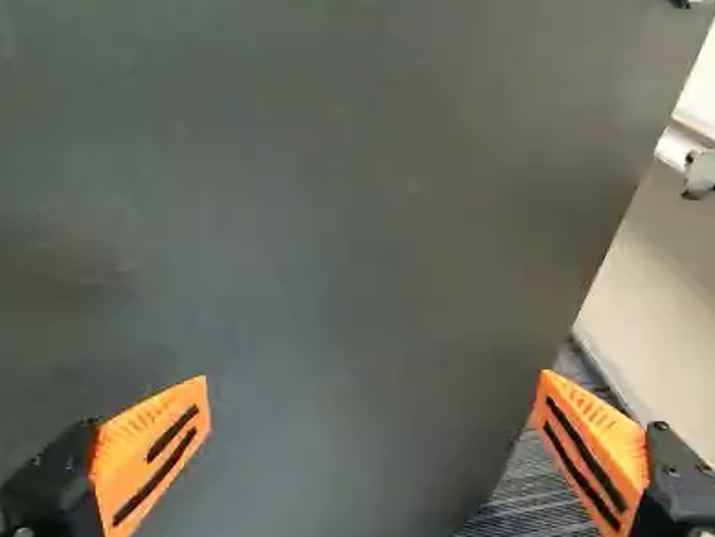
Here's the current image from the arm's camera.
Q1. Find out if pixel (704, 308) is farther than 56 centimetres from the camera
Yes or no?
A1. yes

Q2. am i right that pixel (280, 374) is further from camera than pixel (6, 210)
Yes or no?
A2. yes

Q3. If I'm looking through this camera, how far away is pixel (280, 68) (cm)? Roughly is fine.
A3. 17

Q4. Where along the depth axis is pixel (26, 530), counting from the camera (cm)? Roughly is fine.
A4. 10

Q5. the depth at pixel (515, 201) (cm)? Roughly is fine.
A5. 33

